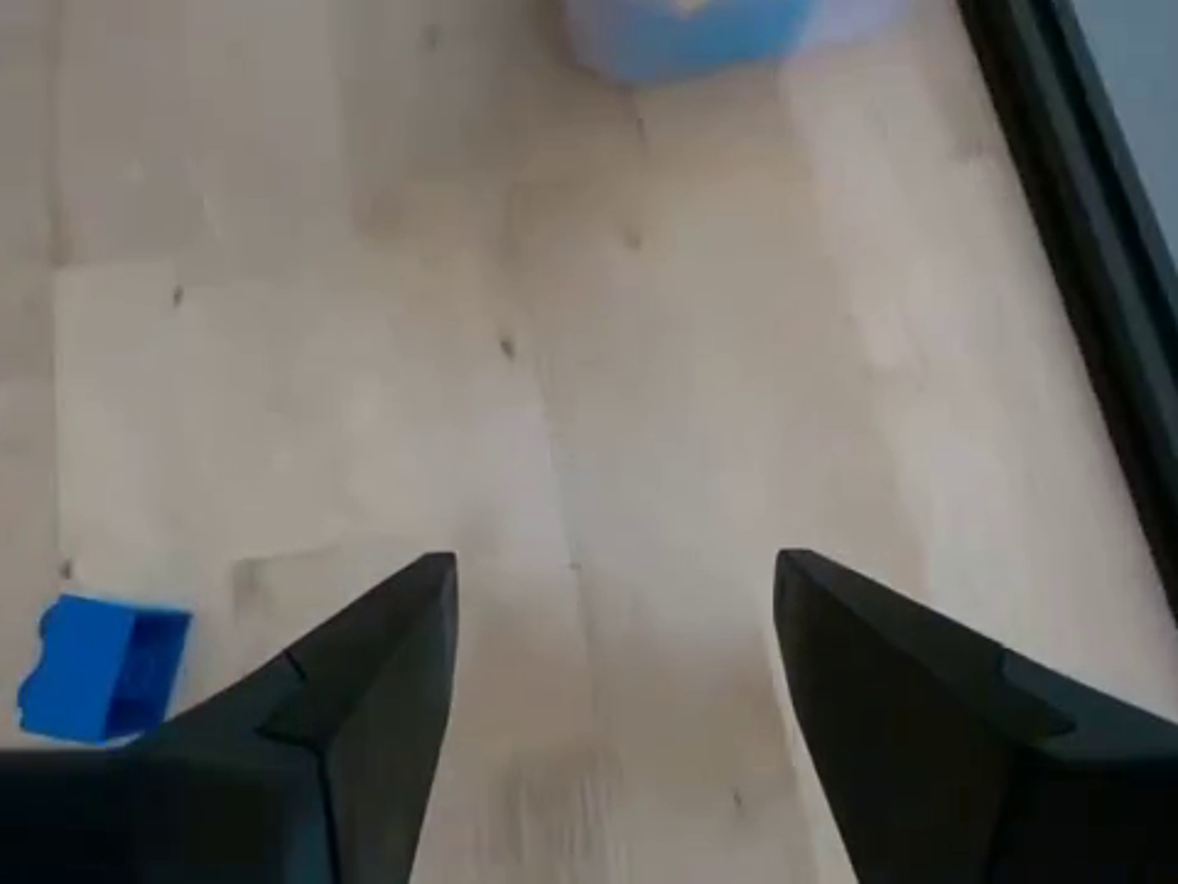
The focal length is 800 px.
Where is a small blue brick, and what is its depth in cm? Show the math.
Position in the image: (104, 669)
Opposite edges: (36, 663), (175, 681)
Size in the image = √((175 − 36)² + (681 − 663)²) = 140 px
Physical size ≈ 3.4 cm
Depth = focal length × physical size / size in the image = 800 × 3.4 / 140 = 19.4 cm
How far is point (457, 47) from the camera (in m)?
0.262
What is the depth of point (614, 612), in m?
0.218
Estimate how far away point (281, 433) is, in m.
0.230
